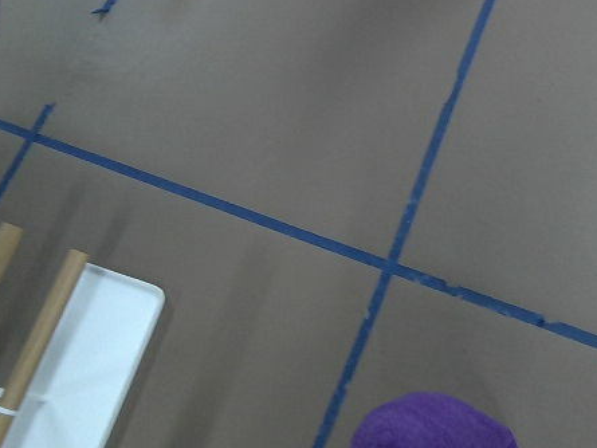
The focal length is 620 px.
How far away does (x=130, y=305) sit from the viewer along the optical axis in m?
0.570

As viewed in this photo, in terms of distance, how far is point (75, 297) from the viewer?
58.6cm

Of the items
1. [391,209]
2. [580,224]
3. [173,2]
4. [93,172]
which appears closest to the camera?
[580,224]

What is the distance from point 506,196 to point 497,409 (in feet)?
0.568

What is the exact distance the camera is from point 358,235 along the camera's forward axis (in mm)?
539

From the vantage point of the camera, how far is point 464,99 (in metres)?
0.555

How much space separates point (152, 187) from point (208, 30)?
18.1cm

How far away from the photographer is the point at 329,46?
61.0 cm

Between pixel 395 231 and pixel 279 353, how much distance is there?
0.142 metres

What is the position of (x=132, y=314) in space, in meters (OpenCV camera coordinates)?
(-0.148, 0.080, 0.567)

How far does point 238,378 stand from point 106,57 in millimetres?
378

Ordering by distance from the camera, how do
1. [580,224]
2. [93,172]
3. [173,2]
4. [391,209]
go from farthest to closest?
[173,2]
[93,172]
[391,209]
[580,224]

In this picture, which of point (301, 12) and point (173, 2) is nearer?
point (301, 12)

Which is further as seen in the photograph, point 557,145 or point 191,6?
point 191,6

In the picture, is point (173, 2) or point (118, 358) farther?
point (173, 2)

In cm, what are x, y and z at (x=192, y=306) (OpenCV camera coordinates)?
(-9.3, 7.2, 55.6)

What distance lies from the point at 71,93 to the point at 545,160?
485mm

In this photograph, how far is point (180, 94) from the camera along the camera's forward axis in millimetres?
635

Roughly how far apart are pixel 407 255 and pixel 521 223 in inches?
3.87

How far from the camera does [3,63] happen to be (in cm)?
71.0

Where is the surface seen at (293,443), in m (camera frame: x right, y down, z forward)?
(-0.004, 0.173, 0.497)

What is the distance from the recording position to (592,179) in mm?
503

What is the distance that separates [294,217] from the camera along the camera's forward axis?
55.9 centimetres
